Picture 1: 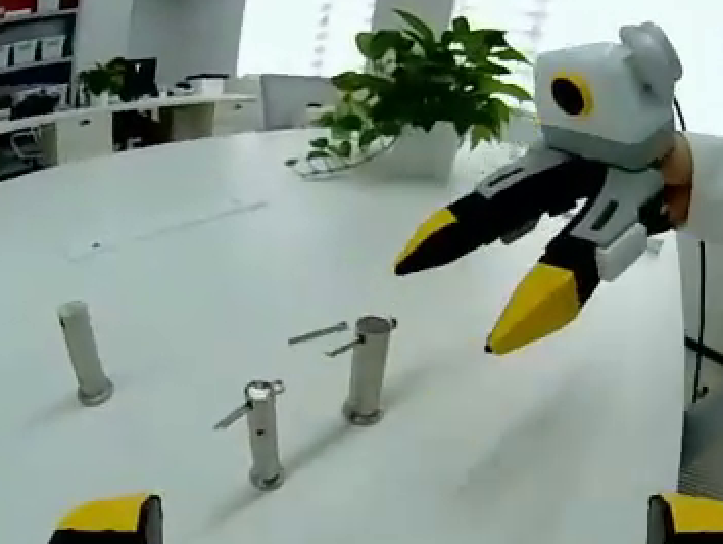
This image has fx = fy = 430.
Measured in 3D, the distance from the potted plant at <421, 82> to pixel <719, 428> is 0.77 m.
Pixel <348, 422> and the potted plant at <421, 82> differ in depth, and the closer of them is pixel <348, 422>.
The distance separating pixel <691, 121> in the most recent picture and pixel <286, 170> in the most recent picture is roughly 2.18 m.
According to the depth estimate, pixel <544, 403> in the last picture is 0.28 m from the camera.
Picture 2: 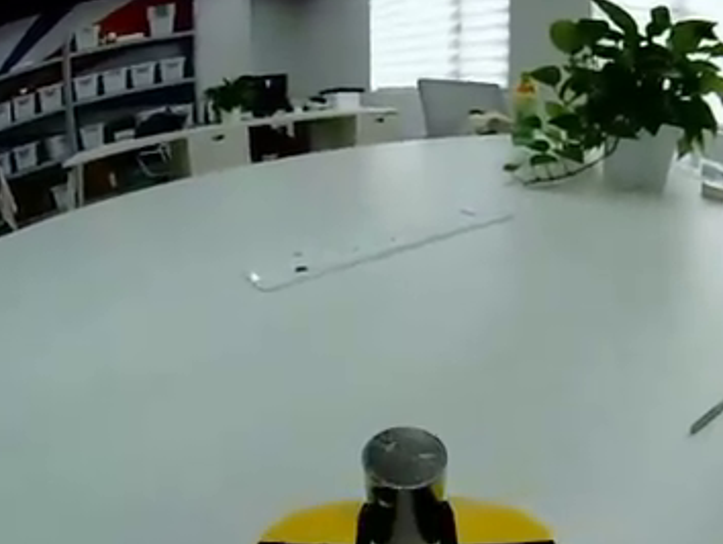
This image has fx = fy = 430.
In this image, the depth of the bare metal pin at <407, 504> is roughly 0.09 m.
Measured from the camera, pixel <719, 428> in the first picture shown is 0.23 m away.
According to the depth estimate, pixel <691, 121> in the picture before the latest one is 1.72 m from the camera.
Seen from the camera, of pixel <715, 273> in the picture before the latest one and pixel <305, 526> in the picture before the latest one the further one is pixel <715, 273> in the picture before the latest one.
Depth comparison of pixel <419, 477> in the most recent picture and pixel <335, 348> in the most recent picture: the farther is pixel <335, 348> in the most recent picture.
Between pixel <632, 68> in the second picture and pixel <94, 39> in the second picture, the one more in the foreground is pixel <632, 68> in the second picture.
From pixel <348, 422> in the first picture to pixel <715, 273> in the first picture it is 2.45 m.
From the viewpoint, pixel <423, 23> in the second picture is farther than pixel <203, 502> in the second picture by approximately 3.19 m.
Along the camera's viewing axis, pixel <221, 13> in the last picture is 4.53 m out.
